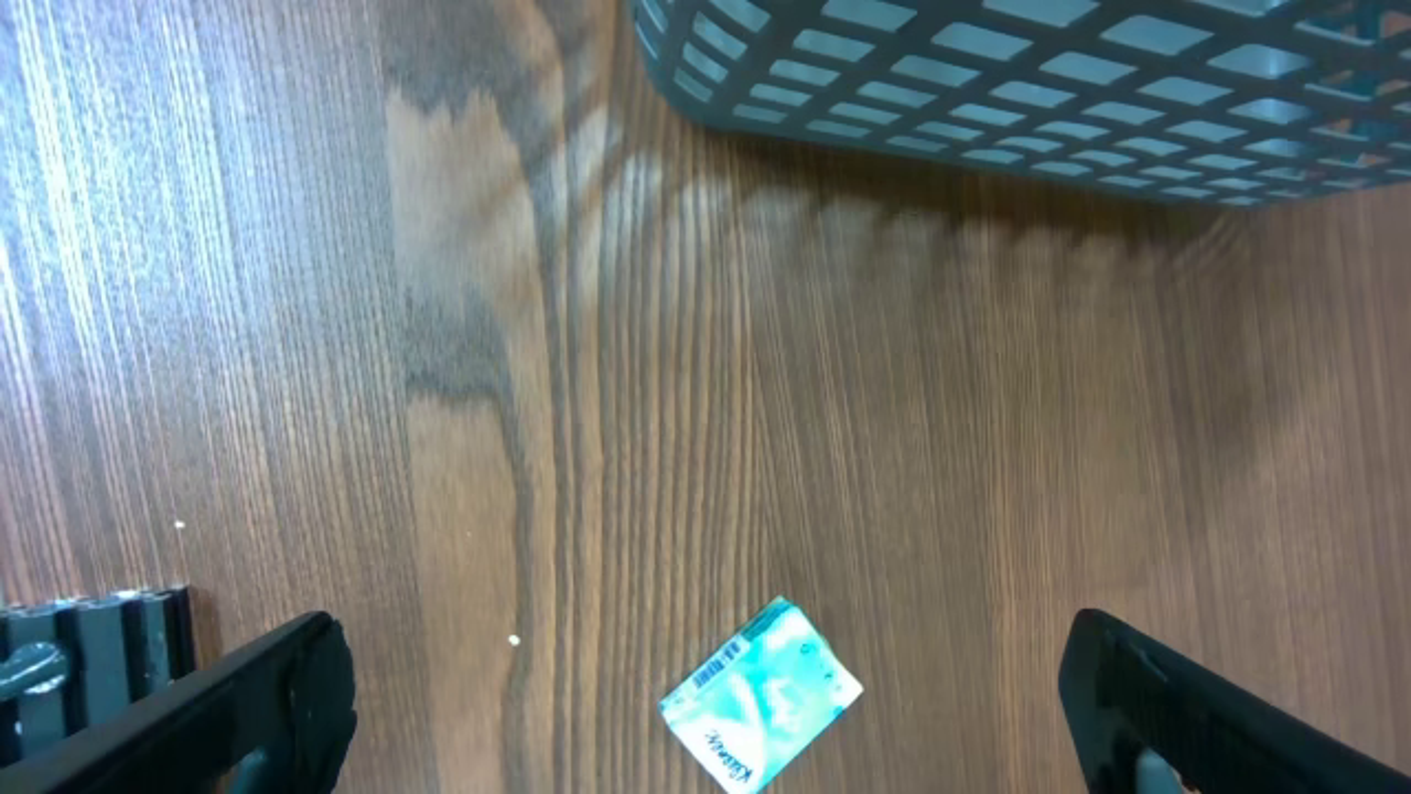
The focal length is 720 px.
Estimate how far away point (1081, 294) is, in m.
0.383
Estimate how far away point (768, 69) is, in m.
0.234
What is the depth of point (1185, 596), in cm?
39.9
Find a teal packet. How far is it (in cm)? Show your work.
Location: (772, 687)
Endpoints: (718, 652), (804, 747)
Apparent size = √((804 − 718)² + (747 − 652)²) = 128 px
True size ≈ 5.5 cm
Depth = focal length × true size ÷ apparent size = 720 × 5.5 ÷ 128 = 30.9 cm
